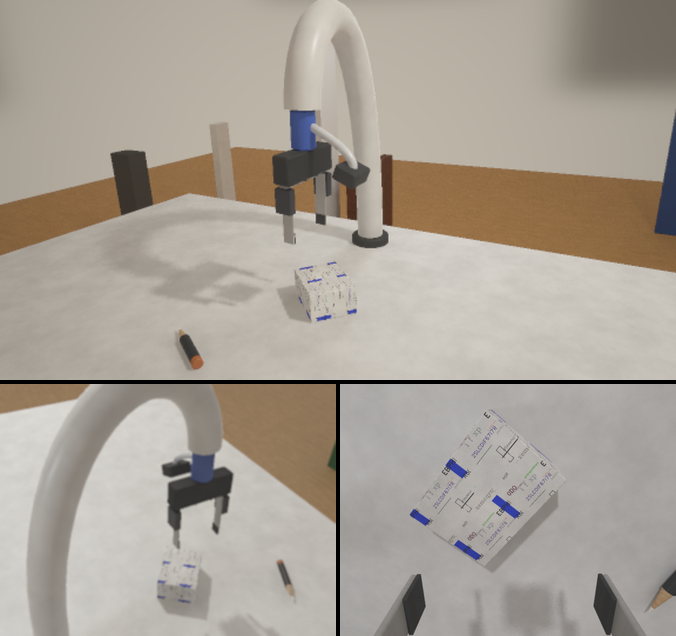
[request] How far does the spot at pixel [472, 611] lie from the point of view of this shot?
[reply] Somewhere near 32 cm.
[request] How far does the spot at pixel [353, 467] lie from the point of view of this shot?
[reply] Somewhere near 25 cm.
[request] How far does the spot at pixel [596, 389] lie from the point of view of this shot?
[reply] Somewhere near 22 cm.
